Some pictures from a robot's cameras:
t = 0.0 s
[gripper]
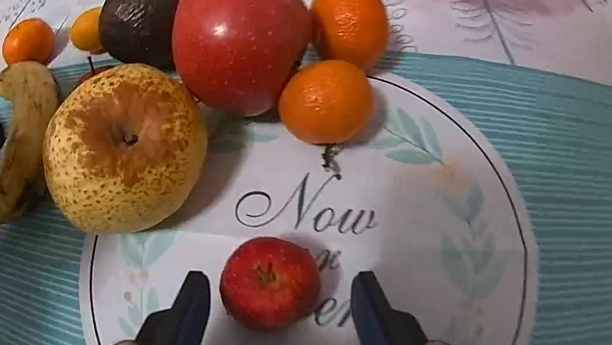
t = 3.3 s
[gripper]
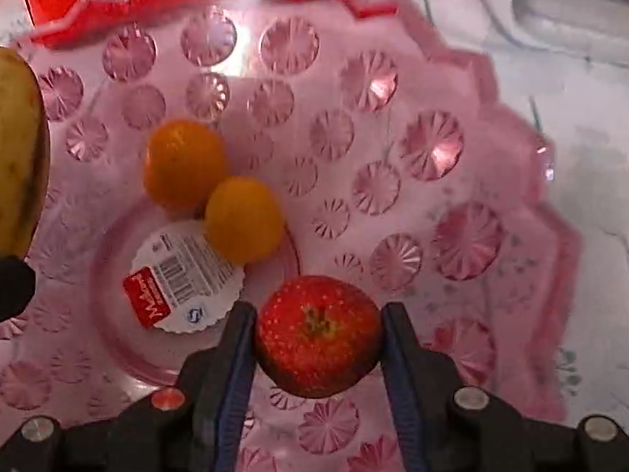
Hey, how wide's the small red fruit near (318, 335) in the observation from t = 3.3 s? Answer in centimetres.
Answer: Around 3.1 cm.
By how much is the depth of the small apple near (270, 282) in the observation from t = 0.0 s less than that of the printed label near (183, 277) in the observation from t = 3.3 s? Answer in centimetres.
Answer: 7.2 cm.
